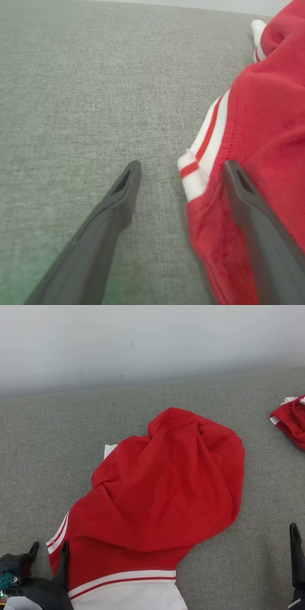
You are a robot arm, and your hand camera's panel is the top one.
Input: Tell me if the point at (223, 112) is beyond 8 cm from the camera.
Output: Yes
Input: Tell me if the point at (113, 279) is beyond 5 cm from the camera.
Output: Yes
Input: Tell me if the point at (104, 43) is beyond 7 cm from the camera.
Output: Yes
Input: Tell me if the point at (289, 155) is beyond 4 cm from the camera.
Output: Yes
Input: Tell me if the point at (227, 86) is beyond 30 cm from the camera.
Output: No
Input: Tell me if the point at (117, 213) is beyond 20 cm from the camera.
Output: No
